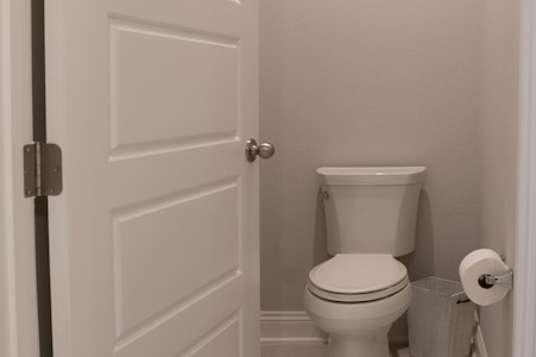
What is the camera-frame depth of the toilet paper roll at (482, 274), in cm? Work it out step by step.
Edges: (485, 248), (485, 307)
True size across the view ≈ 15.0 cm
Size in pixels = 307 - 248 = 59 px
Focal length ≈ 800 px
Depth = focal length * true size / size in pixels = 800 * 15.0 / 59 = 203.4 cm
